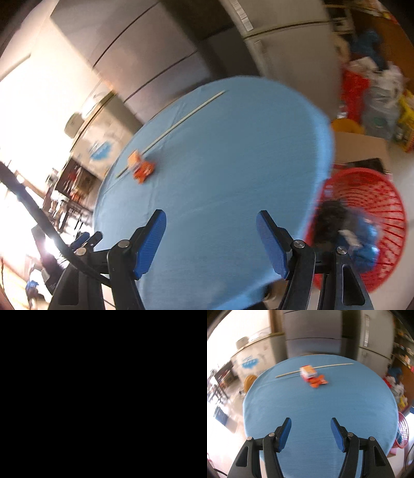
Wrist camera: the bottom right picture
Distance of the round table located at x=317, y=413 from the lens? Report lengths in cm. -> about 24.0 cm
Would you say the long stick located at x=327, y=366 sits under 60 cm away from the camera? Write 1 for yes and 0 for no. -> 1
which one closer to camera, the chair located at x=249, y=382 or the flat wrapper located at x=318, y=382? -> the flat wrapper
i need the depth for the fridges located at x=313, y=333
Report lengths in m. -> about 0.556 m
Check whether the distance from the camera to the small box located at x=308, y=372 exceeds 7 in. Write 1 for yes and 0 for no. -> 1
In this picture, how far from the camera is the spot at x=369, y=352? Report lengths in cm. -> about 57.4 cm
